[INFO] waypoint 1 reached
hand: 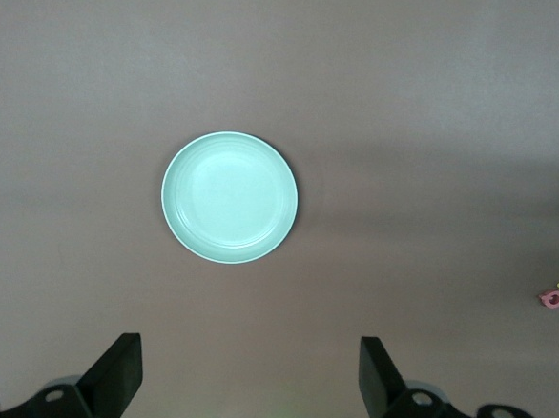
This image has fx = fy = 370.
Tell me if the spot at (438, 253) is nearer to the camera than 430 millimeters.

nope

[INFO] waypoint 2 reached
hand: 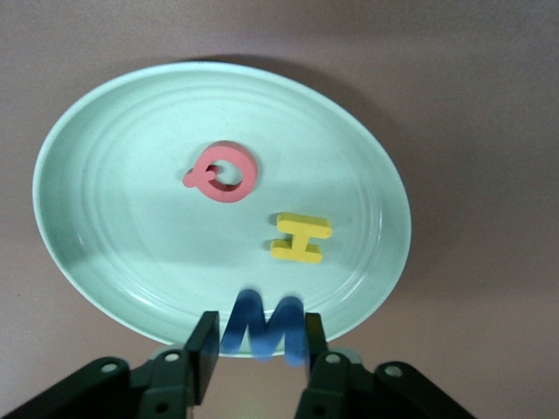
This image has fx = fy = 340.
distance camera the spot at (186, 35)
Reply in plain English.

Its depth is about 148 millimeters.

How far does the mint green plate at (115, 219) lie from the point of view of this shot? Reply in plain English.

Looks like 202 millimeters.

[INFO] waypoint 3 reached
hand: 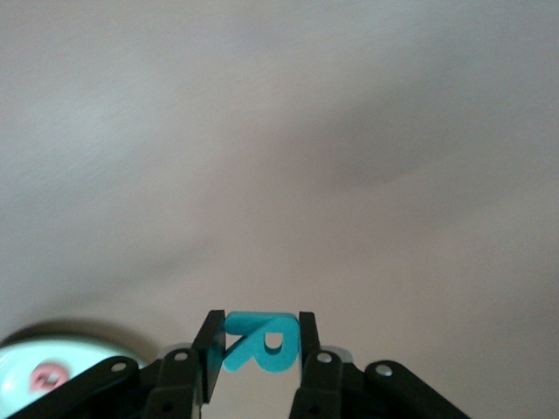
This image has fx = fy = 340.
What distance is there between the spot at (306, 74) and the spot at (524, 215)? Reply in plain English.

Looks like 258 millimeters.

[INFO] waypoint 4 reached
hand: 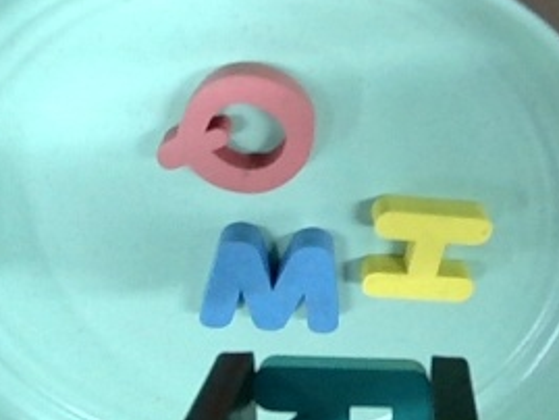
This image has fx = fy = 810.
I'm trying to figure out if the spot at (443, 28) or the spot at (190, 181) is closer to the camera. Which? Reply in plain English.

That's the spot at (443, 28).

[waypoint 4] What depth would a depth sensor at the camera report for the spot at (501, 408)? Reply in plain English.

The camera is 244 millimeters from the spot at (501, 408).

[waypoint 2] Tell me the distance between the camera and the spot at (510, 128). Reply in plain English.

Its depth is about 167 millimeters.

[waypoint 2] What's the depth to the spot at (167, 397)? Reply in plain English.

That's 88 millimeters.

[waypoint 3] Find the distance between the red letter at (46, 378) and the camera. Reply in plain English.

The red letter at (46, 378) sits about 330 millimeters away.

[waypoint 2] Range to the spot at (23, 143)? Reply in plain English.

Maybe 181 millimeters.

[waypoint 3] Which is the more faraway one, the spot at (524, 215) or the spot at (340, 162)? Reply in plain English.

The spot at (524, 215) is the more distant one.

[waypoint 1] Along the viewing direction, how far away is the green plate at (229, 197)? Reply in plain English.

That's 561 millimeters.

